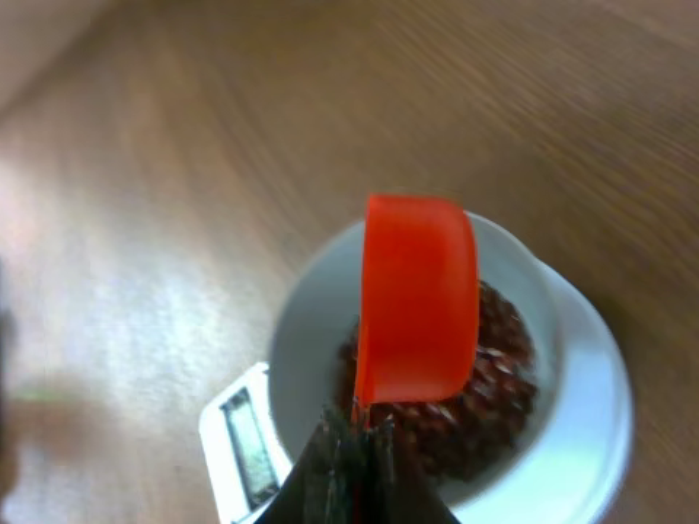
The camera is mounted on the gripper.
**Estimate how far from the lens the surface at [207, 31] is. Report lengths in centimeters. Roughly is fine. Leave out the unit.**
57

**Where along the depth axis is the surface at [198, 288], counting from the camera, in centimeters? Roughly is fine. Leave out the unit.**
38

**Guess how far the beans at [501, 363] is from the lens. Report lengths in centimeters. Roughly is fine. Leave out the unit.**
19

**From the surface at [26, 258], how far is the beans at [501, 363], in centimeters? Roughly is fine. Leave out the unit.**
54

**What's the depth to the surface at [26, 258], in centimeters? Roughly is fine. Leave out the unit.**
53

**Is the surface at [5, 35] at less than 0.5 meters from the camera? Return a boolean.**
False

